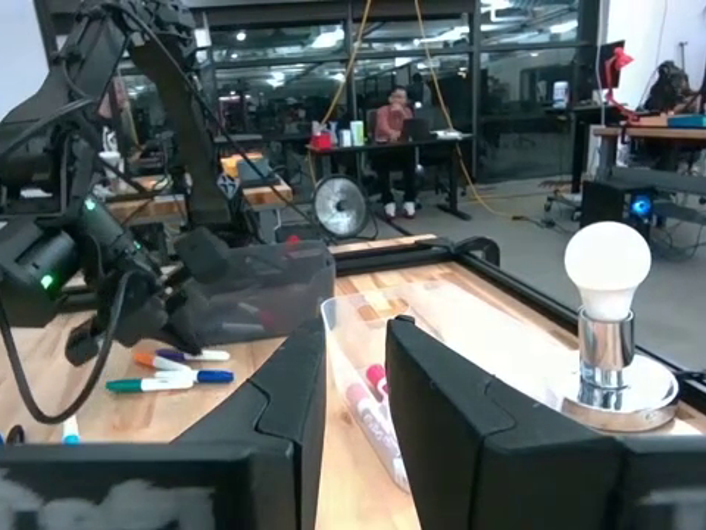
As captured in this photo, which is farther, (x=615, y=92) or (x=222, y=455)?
(x=615, y=92)

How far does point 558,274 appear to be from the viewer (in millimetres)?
2901

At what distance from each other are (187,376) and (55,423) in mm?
124

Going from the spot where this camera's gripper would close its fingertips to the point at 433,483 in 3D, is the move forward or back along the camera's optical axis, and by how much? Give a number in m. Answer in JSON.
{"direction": "back", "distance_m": 0.032}

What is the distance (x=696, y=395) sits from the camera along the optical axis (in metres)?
0.403

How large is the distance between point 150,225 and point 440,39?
3441 mm

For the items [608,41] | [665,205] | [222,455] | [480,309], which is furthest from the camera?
[608,41]

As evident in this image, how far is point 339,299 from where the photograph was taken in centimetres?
68.3

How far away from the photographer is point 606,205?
330.5 centimetres

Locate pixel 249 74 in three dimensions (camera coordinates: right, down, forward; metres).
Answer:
(-0.849, -1.554, 3.832)

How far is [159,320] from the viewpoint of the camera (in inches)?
16.27

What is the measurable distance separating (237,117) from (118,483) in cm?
416.2

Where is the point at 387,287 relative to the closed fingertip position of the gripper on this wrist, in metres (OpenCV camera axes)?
(0.047, 0.016, 0.608)

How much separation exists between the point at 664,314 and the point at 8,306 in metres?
2.888

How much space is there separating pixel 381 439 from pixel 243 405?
0.330 m

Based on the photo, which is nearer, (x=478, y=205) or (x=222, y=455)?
(x=222, y=455)

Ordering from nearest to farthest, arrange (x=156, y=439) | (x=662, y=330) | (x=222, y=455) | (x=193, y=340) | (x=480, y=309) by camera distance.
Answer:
(x=222, y=455) → (x=156, y=439) → (x=193, y=340) → (x=480, y=309) → (x=662, y=330)

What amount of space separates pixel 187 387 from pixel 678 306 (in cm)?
284.9

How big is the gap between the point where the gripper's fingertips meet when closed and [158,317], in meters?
0.348

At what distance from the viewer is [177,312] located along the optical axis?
1.571 feet

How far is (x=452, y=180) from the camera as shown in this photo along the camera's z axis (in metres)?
4.205

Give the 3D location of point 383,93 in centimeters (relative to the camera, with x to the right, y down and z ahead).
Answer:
(24.8, -144.7, 405.3)

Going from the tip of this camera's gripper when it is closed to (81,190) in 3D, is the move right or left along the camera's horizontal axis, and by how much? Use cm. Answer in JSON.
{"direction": "left", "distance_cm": 22.7}

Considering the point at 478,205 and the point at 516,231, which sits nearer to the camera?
the point at 516,231

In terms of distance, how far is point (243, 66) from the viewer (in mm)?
3817

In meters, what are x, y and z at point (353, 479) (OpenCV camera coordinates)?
(0.000, 0.155, 0.348)

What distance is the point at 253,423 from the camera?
0.199 ft
